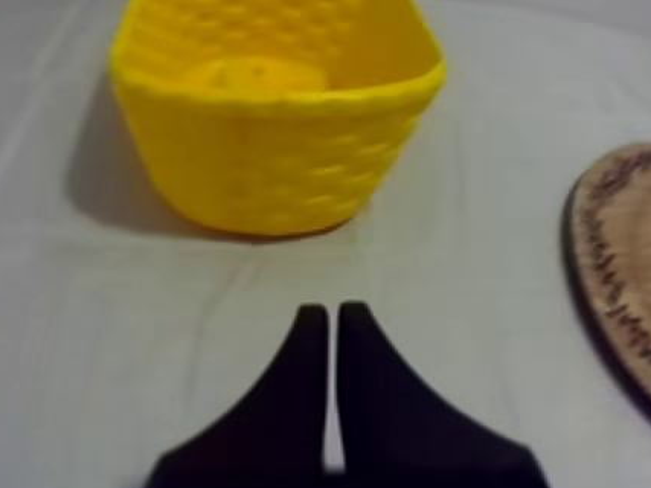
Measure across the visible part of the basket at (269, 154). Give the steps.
Actual size ≈ 18.0 cm
Opposite edges: (113, 87), (441, 87)
Size in pixels = 441 - 113 = 328 px
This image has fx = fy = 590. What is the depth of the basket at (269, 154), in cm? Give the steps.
Depth = focal length · actual size / size in pixels = 590 · 18.0 / 328 = 32.4 cm
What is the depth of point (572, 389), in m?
0.32
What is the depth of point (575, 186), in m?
0.45
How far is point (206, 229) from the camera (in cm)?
38.1
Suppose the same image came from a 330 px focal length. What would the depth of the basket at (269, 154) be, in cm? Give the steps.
Depth = focal length · actual size / size in pixels = 330 · 18.0 / 328 = 18.1 cm
